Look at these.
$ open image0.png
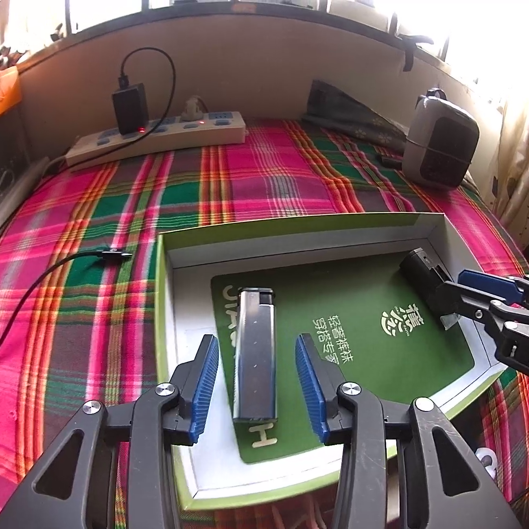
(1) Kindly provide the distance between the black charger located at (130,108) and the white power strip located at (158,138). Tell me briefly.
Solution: 6.3 cm or so.
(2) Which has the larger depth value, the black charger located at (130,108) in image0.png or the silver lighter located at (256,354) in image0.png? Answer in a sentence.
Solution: That's the black charger.
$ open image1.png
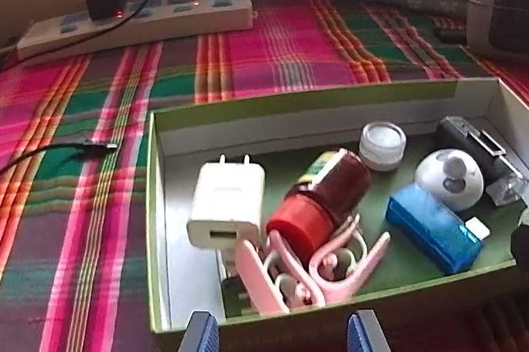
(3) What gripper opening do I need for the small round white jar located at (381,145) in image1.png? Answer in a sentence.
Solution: I'd put it at 2.8 cm.
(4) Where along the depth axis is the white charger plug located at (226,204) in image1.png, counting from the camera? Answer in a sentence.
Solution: It's about 19.1 cm away.
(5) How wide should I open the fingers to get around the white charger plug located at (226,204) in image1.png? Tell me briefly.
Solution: About 3.2 cm, judging by the image.
